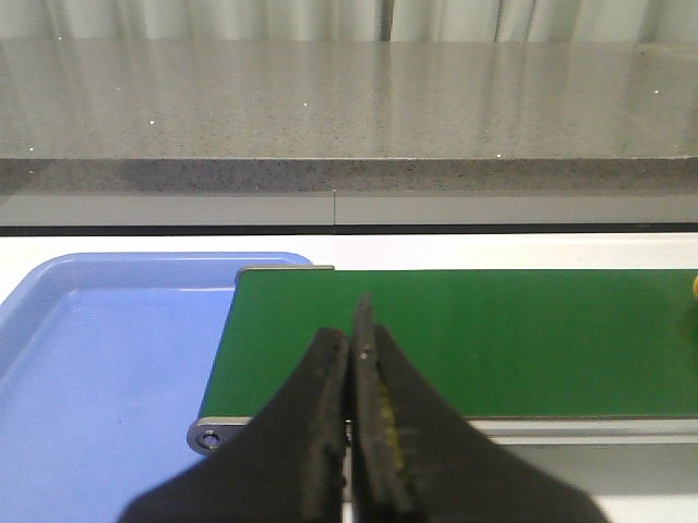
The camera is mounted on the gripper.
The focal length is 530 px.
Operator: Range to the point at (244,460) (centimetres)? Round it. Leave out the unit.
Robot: 7
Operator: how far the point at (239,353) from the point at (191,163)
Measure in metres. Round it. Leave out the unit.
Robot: 0.28
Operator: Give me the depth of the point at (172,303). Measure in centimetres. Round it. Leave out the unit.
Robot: 50
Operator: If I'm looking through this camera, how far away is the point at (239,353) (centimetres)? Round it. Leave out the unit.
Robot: 35
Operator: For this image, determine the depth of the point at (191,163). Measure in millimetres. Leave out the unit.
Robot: 566
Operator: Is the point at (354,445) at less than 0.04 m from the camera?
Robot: no
